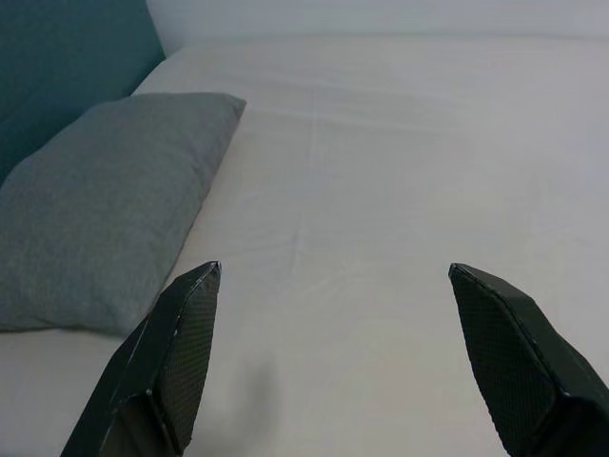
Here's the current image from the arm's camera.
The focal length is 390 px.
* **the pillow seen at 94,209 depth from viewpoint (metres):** 0.40
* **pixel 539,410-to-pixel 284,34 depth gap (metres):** 0.79
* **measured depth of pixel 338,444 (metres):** 0.34
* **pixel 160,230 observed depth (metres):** 0.42
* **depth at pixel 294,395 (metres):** 0.37
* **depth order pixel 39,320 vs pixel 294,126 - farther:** pixel 294,126
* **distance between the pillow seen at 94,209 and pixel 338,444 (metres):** 0.32
